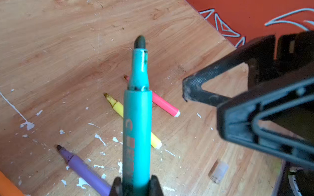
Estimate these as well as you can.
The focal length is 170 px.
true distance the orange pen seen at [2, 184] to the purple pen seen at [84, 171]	9 centimetres
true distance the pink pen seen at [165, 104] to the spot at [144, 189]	23 centimetres
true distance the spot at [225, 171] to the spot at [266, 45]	24 centimetres
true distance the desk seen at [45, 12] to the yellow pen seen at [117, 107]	24 centimetres
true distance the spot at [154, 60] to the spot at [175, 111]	12 centimetres
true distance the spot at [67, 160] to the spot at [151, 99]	19 centimetres
